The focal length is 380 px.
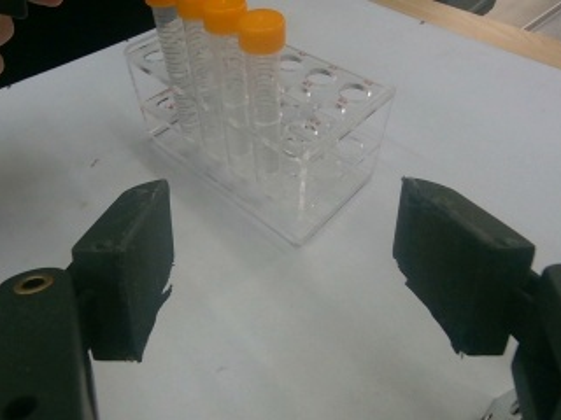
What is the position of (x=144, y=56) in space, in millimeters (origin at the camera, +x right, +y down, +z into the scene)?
(-87, -99, 239)

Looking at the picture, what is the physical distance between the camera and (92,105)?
0.322 m

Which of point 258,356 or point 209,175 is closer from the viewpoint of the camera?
point 258,356

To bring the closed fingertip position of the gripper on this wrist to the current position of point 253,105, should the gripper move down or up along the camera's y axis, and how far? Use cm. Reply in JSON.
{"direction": "up", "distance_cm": 5.9}

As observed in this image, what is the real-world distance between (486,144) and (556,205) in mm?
65

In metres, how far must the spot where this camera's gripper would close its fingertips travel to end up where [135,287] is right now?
0.050

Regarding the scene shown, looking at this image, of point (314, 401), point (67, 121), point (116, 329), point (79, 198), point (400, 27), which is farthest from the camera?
point (400, 27)

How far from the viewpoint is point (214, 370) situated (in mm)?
188

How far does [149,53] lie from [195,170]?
0.273ft

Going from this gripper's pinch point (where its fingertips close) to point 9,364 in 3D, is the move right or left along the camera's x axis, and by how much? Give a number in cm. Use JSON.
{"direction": "left", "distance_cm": 3.9}

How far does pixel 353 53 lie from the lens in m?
0.377

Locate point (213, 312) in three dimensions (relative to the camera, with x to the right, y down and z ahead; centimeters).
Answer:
(-3.7, 5.6, 20.7)

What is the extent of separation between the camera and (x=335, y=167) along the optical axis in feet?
0.846

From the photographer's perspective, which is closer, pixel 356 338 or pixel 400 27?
pixel 356 338

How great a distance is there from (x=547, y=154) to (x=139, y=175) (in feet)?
0.980

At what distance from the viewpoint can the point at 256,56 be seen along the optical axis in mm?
166

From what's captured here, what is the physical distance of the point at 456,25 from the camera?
454 millimetres

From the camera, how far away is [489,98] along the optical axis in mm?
332

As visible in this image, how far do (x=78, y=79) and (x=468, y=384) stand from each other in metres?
0.385

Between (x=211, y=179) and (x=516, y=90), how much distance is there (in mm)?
275

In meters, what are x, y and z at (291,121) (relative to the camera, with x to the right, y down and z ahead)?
(0.006, -0.046, 0.201)

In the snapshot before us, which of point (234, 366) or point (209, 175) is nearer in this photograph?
point (234, 366)

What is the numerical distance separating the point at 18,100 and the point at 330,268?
12.27 inches

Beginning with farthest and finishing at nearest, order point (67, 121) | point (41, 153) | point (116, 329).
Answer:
point (67, 121) > point (41, 153) > point (116, 329)

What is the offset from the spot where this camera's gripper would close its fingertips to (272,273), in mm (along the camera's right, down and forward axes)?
(-7, 31, 110)

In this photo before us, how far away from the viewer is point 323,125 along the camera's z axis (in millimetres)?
198

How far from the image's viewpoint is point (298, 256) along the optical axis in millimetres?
231
